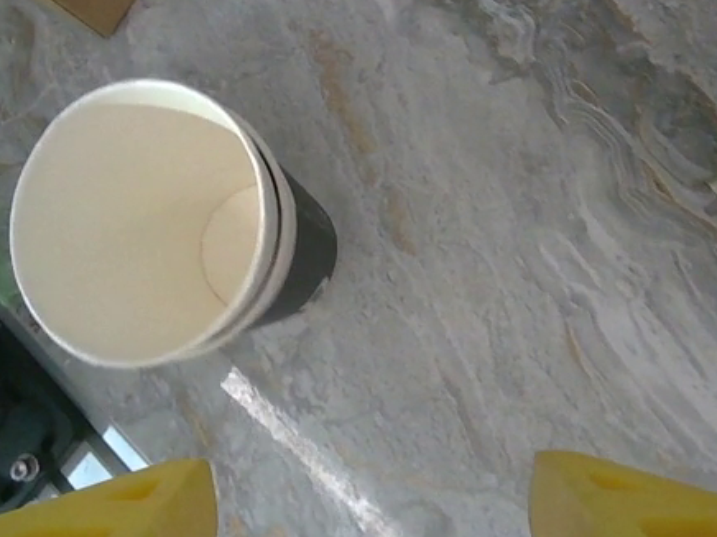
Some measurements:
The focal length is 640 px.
Q1. Ranking the point at (507, 171) and the point at (614, 523) by distance from the camera, which comes out farther?
A1. My answer is the point at (507, 171).

Q2. Compute the depth of the point at (658, 450) in camera coordinates.
A2. Roughly 0.272 m from the viewpoint.

Q3. 0.4 m — is the point at (591, 344) closer than that to the camera? (yes/no)
A3. yes

Q4. Check whether the distance from the camera to the point at (425, 59) is below 0.16 m. (yes/no)
A4. no

Q5. Estimate the distance from the camera to the point at (630, 261).
A5. I'd estimate 0.280 m.

Q6. Camera distance of the point at (586, 330)?
A6. Looks like 0.283 m.

Q7. Length of the straight line joining the point at (586, 330) and the point at (591, 344)?
A7. Roughly 0.006 m in a straight line.

